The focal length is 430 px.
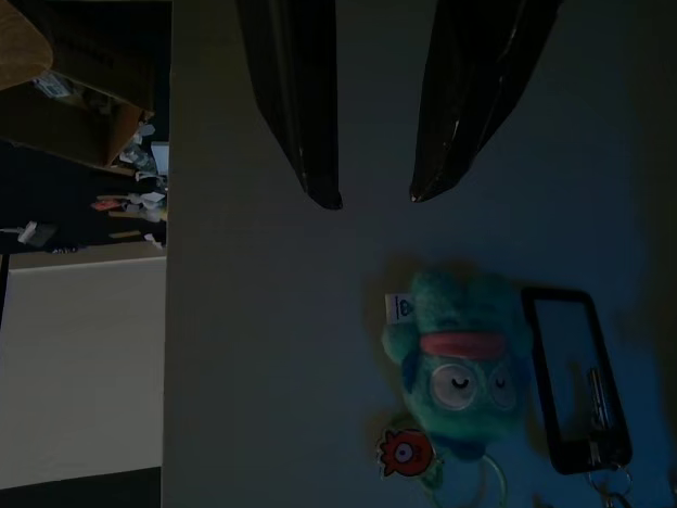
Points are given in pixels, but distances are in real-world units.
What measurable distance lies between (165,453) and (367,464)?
4.45 inches

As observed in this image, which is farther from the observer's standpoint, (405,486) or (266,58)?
(405,486)

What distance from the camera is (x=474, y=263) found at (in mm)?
293

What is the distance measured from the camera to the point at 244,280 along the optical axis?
0.273m

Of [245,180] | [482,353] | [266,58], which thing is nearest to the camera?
[266,58]

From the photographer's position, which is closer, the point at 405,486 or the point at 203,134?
the point at 405,486

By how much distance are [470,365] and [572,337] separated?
0.096 meters

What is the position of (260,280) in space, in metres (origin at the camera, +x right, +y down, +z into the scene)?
(-0.049, 0.017, 0.274)

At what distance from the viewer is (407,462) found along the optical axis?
233 mm

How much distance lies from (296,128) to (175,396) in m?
0.213

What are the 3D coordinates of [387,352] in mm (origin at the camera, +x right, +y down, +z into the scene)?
(28, 56, 244)

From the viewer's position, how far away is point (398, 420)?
9.90 inches

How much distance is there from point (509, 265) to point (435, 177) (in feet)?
0.729

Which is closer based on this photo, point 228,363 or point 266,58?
point 266,58

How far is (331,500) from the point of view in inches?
9.23

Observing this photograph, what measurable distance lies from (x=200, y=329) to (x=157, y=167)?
101.9cm

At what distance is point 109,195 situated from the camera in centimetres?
126.6

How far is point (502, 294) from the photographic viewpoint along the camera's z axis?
251mm

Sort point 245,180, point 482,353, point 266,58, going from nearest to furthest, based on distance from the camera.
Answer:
1. point 266,58
2. point 482,353
3. point 245,180

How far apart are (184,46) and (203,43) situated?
0.014 m

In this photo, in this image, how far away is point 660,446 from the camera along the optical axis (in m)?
0.265

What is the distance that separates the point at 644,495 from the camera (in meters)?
0.254

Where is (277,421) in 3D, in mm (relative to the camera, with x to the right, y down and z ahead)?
(-35, 97, 246)
